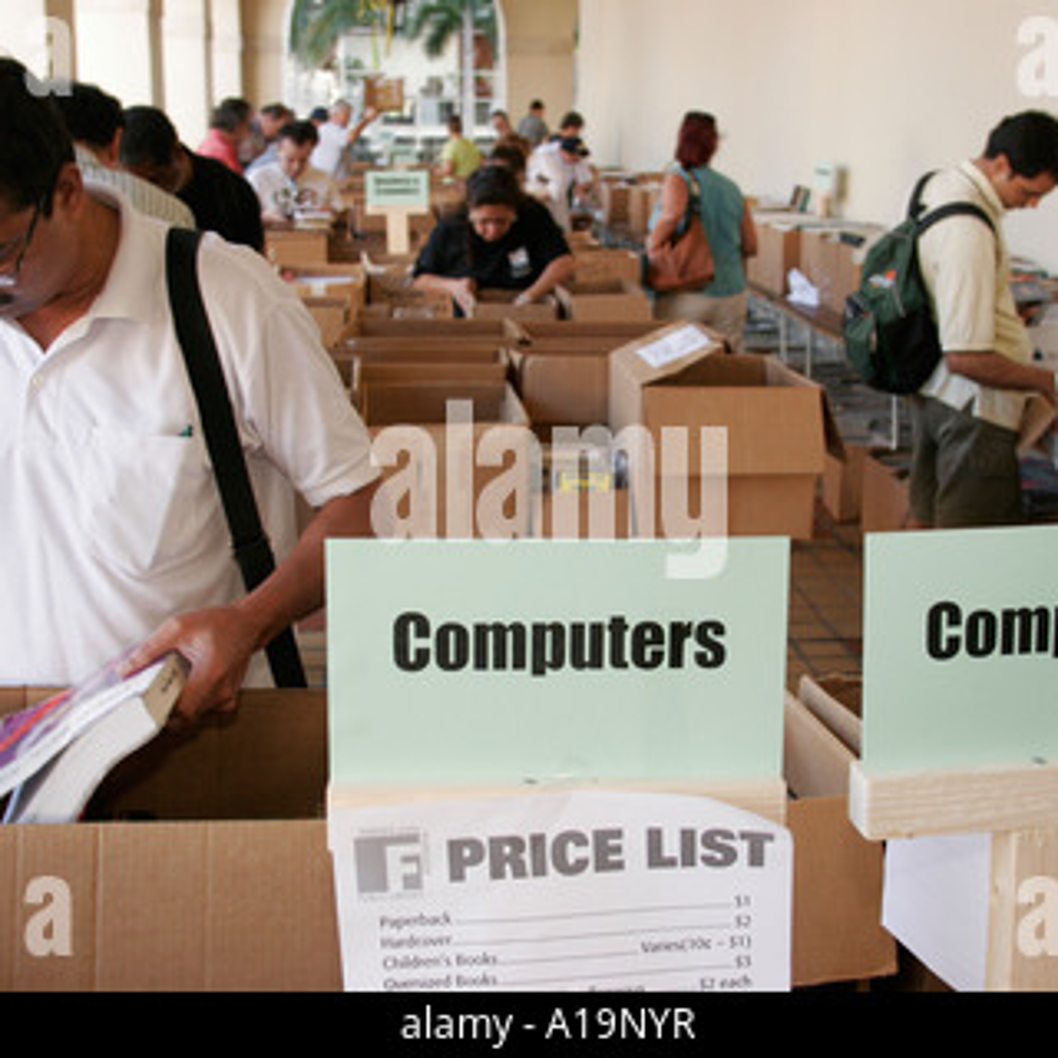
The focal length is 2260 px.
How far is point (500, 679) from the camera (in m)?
1.910
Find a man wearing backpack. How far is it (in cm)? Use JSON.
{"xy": [980, 332], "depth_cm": 475.5}
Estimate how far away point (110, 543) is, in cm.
253.6
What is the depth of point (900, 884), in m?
2.032
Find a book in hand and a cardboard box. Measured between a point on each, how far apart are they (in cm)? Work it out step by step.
Book in hand: at (71, 745), depth ≈ 211.9 cm
Cardboard box: at (745, 418), depth ≈ 433.5 cm
Difference in the image plane ≈ 92.6 cm
Depth difference = 433.5 − 211.9 = 221.6 cm
Straight-line distance = √(difference in the image plane² + depth difference²) = √(92.6² + 221.6²) = 240.2 cm
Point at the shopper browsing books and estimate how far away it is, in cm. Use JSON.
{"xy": [77, 405], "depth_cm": 252.1}
